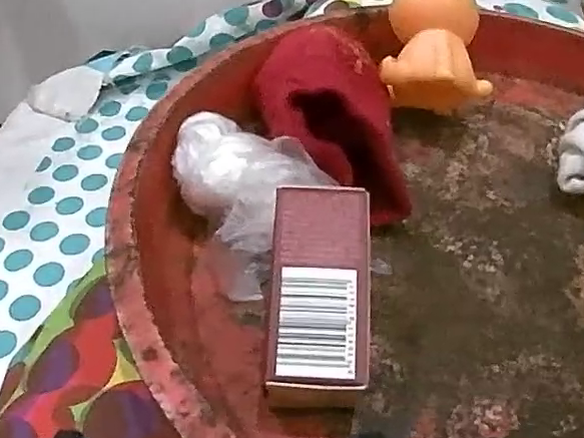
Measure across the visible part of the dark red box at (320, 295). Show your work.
Physical size: about 2.9 cm
Edges: (267, 294), (369, 296)
Size in the image = sqrt((369 - 267)^2 + (296 - 294)^2) = 102 px
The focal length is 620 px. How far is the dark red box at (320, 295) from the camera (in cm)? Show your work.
Distance = focal length * physical size / size in the image = 620 * 2.9 / 102 = 17.6 cm
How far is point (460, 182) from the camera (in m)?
0.261
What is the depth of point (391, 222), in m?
0.234
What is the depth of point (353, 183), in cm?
23.0
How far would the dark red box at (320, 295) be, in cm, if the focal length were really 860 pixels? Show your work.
Distance = focal length * physical size / size in the image = 860 * 2.9 / 102 = 24.5 cm
